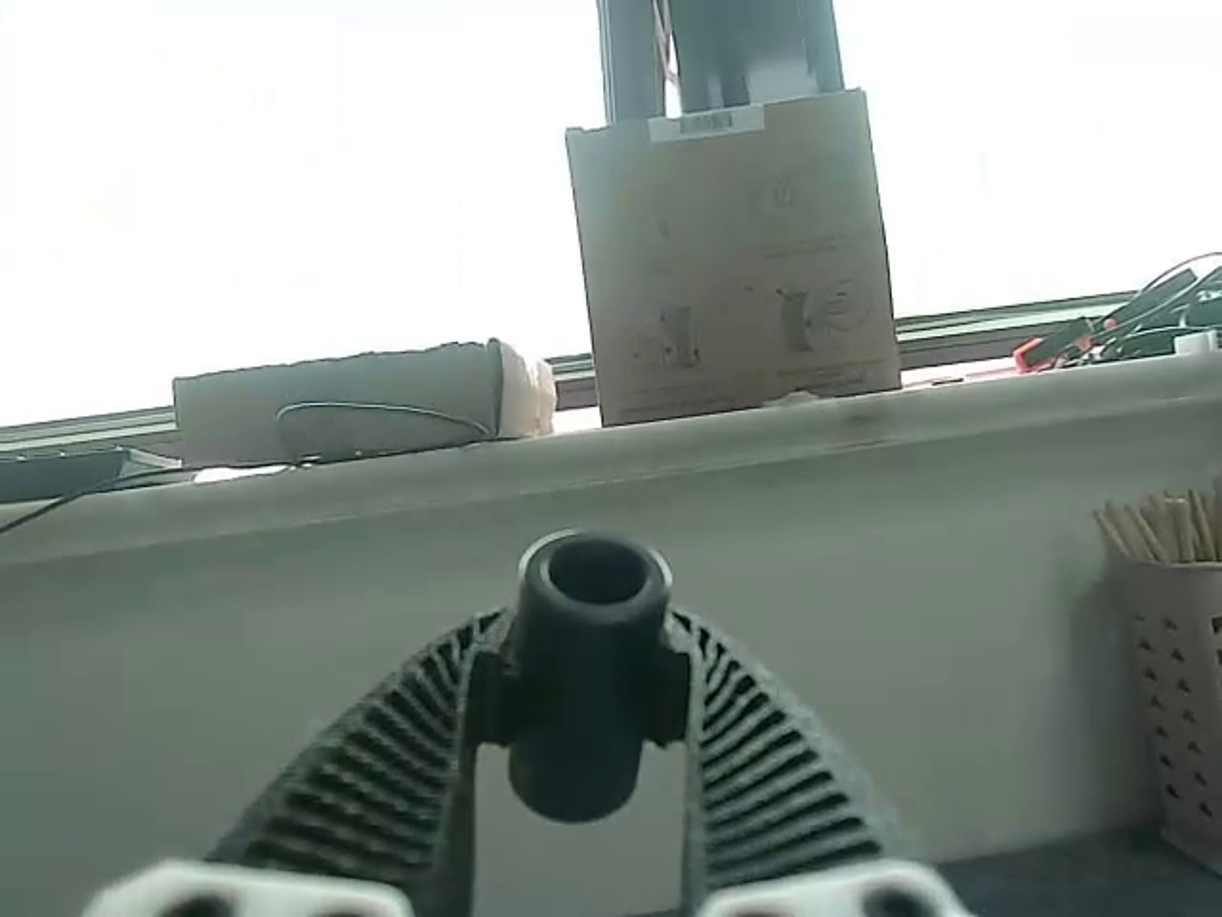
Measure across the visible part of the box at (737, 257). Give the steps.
Physical size ≈ 18.2 cm
Opposite edges: (585, 277), (882, 238)
Apparent size = √((882 − 585)² + (277 − 238)²) = 300 px
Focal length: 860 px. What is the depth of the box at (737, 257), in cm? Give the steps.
Distance = focal length × physical size / apparent size = 860 × 18.2 / 300 = 52.2 cm
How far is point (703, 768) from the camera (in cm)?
9.0
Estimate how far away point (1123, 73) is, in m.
0.804
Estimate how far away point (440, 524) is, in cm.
47.0
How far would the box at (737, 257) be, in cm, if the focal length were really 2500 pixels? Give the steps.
Distance = focal length × physical size / apparent size = 2500 × 18.2 / 300 = 151.7 cm
